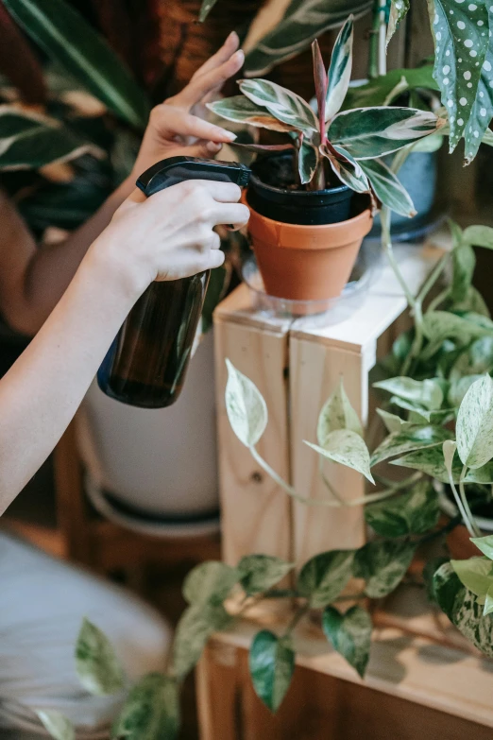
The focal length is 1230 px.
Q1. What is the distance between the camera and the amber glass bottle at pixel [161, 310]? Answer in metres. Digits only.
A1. 1.087

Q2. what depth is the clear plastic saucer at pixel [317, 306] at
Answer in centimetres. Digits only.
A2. 115.2

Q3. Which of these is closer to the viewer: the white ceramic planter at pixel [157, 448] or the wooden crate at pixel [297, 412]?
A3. wooden crate

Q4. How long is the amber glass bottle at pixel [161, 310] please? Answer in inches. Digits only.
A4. 8.9

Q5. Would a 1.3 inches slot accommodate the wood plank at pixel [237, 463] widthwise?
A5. No.

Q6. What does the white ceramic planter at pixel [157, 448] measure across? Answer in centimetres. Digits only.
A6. 20.7

